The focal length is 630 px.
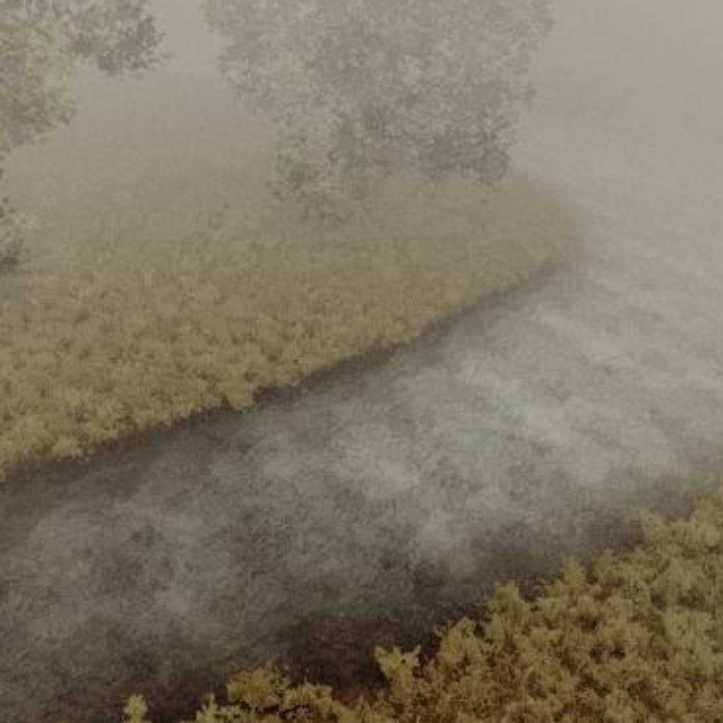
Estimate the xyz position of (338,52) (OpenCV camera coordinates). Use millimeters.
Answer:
(-767, -10761, 20838)

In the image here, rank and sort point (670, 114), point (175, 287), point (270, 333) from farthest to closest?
point (670, 114) > point (175, 287) > point (270, 333)

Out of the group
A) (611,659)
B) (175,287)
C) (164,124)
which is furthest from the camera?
(164,124)

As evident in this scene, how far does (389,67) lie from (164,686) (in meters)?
21.3

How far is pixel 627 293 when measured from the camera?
2383cm

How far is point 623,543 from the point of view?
42.3ft

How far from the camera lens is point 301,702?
9606 mm

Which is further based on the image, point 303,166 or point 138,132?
point 138,132

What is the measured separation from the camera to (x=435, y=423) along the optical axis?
51.7 feet

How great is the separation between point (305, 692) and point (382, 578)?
102 inches

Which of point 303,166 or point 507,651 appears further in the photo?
point 303,166

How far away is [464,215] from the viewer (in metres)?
28.1

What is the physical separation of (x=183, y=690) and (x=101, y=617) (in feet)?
6.30

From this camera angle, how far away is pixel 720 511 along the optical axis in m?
13.4

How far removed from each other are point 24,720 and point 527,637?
738 cm

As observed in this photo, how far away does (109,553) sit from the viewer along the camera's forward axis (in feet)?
38.0

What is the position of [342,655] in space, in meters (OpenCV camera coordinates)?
(-0.28, 4.54, 10.35)

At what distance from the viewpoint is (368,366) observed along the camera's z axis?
1747cm

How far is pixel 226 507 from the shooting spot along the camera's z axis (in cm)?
1274

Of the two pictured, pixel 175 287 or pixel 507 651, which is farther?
pixel 175 287

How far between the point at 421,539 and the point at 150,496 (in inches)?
212
